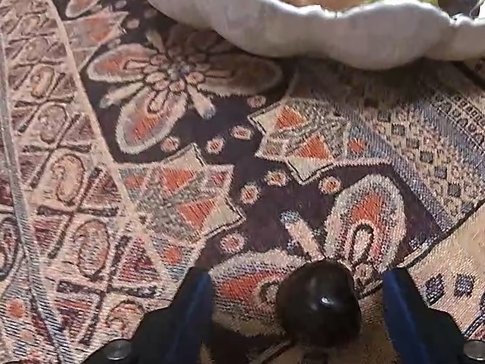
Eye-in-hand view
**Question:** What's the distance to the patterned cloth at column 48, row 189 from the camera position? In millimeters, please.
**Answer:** Approximately 156 mm.

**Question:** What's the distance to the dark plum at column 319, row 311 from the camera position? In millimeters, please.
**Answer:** Approximately 115 mm.

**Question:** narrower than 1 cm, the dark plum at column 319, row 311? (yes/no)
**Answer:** no

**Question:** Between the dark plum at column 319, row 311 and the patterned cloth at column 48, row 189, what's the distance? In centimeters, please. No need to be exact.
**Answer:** Around 13 cm, point to point.

